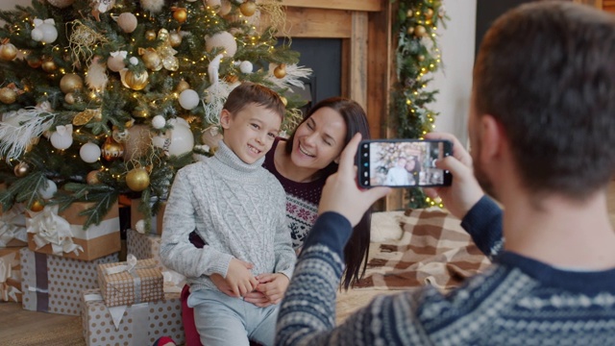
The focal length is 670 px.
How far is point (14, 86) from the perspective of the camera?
9.00 ft

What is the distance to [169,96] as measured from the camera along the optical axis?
269 centimetres

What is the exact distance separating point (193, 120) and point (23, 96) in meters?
0.70

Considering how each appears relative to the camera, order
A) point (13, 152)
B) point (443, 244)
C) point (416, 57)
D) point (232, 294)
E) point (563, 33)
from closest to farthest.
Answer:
point (563, 33) < point (232, 294) < point (13, 152) < point (443, 244) < point (416, 57)

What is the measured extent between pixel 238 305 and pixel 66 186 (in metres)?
1.21

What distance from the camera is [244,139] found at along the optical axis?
69.9 inches

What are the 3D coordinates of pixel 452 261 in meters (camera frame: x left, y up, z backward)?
(-0.70, -0.43, -3.21)

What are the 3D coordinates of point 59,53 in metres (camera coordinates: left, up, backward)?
(1.00, 0.48, -2.68)

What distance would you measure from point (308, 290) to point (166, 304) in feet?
5.07

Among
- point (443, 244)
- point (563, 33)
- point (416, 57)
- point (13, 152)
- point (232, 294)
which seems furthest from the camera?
point (416, 57)

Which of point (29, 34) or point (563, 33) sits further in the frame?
point (29, 34)

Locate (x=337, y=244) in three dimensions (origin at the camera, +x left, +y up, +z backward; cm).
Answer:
(-4, -9, -84)

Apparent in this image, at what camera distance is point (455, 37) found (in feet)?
16.0

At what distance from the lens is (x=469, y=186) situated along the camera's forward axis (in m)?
1.01

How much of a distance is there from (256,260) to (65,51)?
146 centimetres

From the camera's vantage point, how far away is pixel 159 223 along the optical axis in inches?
106

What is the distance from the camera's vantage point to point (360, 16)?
167 inches

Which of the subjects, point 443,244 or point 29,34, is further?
point 443,244

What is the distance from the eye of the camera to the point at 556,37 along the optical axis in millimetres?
672

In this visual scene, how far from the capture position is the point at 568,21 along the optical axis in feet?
2.22

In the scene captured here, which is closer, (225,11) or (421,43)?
(225,11)

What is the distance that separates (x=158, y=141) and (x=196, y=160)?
0.18 meters

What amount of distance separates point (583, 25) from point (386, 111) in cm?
368
